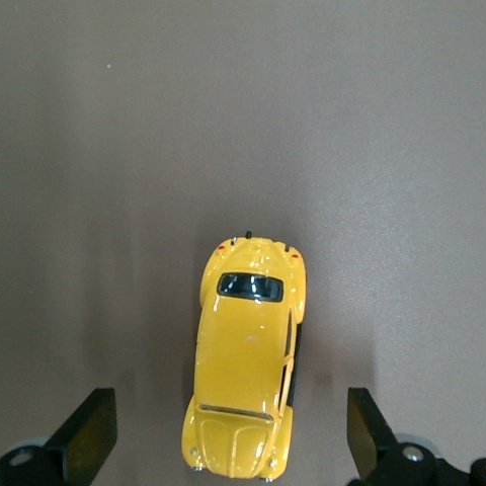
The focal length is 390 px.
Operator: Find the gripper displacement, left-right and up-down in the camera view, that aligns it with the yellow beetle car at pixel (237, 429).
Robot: right 0.00 m; down 0.01 m
